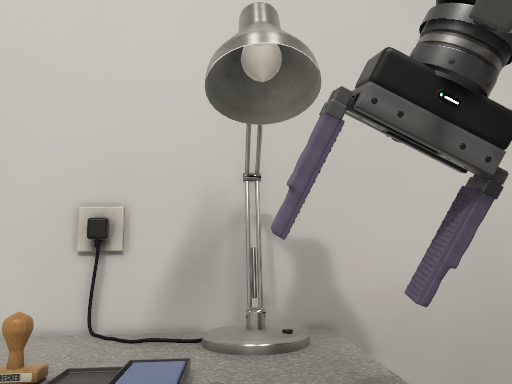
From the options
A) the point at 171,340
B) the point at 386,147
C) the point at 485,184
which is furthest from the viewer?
the point at 386,147

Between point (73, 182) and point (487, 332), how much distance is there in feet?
2.765

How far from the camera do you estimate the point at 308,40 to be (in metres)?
0.880

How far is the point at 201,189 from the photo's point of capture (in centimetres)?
81.9

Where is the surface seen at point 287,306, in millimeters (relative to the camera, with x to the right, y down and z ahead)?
(59, 215, 796)

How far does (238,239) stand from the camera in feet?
2.654

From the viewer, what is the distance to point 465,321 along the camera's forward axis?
31.98 inches

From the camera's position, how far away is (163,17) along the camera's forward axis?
86.7cm

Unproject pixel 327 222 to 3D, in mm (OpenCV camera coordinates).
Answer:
(139, 59, 825)

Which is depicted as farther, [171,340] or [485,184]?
[171,340]

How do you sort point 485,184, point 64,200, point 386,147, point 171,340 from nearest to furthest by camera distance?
point 485,184, point 171,340, point 64,200, point 386,147

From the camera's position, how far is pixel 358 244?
82.2 cm

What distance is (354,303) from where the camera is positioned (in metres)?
0.804

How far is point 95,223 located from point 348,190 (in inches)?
18.99

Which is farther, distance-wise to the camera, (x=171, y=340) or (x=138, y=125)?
(x=138, y=125)

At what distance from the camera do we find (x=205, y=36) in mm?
867

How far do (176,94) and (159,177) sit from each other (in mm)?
171

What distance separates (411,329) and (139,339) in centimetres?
49.9

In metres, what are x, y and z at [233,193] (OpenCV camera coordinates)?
(-0.044, 0.003, 0.822)

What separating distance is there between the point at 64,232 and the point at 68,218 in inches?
1.06

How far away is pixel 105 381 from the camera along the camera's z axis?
1.513 ft

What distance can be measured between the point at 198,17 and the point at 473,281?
0.763m
